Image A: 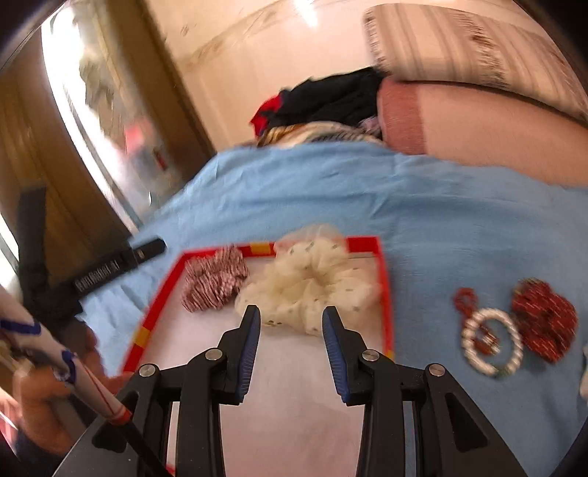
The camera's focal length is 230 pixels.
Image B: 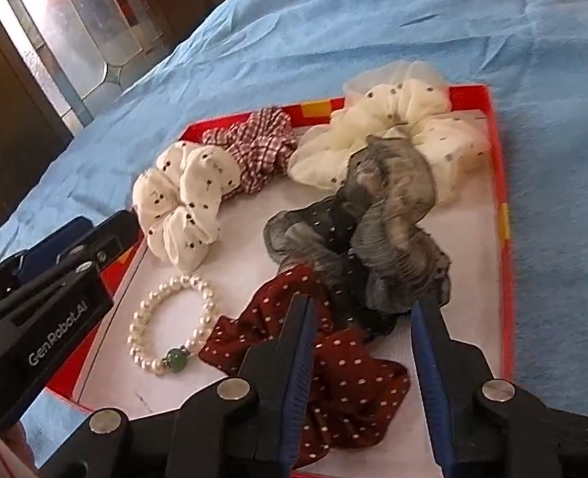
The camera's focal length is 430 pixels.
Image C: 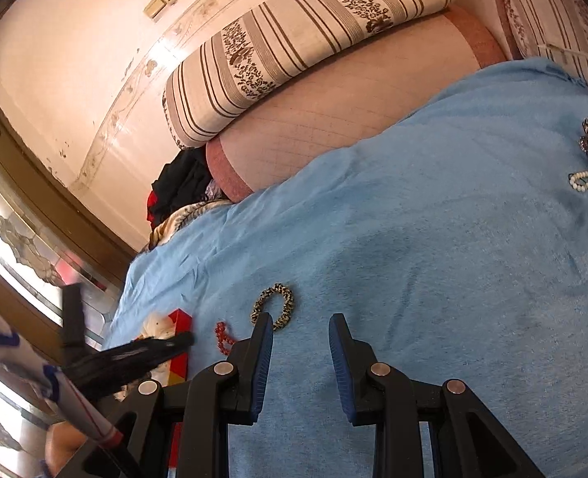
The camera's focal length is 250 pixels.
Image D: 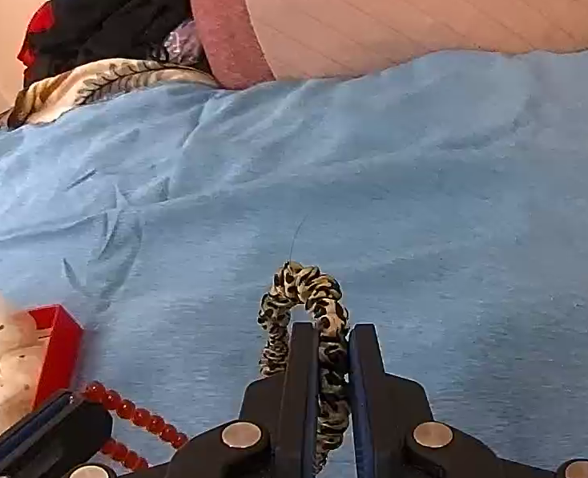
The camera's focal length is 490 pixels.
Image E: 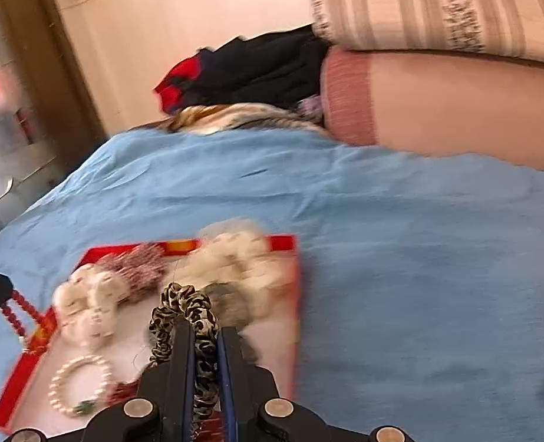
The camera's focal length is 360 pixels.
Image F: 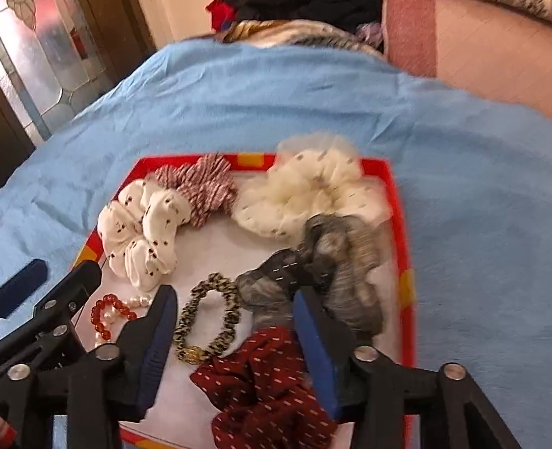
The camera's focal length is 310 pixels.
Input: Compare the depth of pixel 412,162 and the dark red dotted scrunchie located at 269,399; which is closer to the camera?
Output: dark red dotted scrunchie located at 269,399
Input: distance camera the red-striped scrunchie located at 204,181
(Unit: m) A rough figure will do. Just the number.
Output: 0.27
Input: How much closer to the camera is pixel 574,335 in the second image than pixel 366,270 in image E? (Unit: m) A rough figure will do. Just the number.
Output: 0.20
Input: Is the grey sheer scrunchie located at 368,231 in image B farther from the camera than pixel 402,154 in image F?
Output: No
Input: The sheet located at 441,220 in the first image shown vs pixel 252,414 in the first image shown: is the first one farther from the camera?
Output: Yes
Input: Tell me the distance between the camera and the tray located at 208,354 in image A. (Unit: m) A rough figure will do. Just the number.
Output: 0.07
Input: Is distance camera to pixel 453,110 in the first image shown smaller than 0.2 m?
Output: No
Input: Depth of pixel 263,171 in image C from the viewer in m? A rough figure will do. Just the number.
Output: 0.59
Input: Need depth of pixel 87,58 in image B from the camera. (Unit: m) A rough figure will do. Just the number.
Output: 0.89
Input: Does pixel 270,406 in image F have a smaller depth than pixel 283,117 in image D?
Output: Yes
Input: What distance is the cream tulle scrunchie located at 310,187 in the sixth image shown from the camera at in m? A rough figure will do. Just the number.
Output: 0.26
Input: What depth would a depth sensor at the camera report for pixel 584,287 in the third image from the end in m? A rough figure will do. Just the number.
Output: 0.22
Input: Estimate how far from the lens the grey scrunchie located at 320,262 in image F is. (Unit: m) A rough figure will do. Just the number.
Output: 0.17
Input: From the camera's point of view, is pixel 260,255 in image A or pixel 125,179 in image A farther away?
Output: pixel 125,179 in image A
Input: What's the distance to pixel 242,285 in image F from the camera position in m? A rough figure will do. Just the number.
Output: 0.20
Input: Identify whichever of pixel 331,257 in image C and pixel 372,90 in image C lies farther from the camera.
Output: pixel 372,90 in image C
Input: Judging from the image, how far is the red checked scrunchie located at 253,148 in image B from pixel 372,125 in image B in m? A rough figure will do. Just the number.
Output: 0.09
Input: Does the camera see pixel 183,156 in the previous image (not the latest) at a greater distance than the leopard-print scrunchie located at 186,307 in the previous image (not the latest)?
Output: Yes
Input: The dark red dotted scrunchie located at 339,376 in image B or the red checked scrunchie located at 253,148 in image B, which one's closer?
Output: dark red dotted scrunchie
